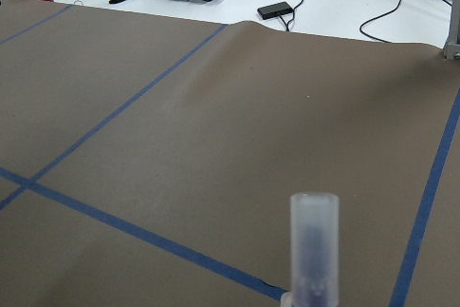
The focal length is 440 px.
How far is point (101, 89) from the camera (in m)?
0.632
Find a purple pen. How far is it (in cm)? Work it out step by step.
Pixel: (313, 209)
Edge pixels: (293, 262), (338, 261)
Size in the image = √((338 − 293)² + (262 − 261)²) = 45 px
Actual size ≈ 1.6 cm
Depth = focal length × actual size ÷ size in the image = 440 × 1.6 ÷ 45 = 15.6 cm
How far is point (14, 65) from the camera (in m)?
0.738
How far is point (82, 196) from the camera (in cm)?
45.8
